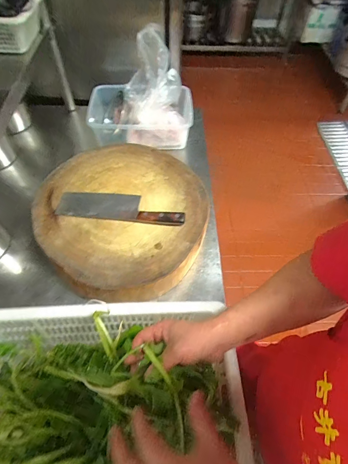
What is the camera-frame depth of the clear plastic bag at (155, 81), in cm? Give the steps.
Edge pixels: (153, 24), (151, 127)
Physical size across the line of sight ≈ 35.0 cm
Size in the image = sqrt((153 - 151)^2 + (127 - 24)^2) = 103 px
Focal length ≈ 270 px
Depth = focal length * physical size / size in the image = 270 * 35.0 / 103 = 91.7 cm
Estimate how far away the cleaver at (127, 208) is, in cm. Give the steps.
Edge pixels: (58, 202), (184, 213)
Physical size across the line of sight ≈ 31.3 cm
Size in the image = sqrt((184 - 58)^2 + (213 - 202)^2) = 126 px
Depth = focal length * physical size / size in the image = 270 * 31.3 / 126 = 67.1 cm
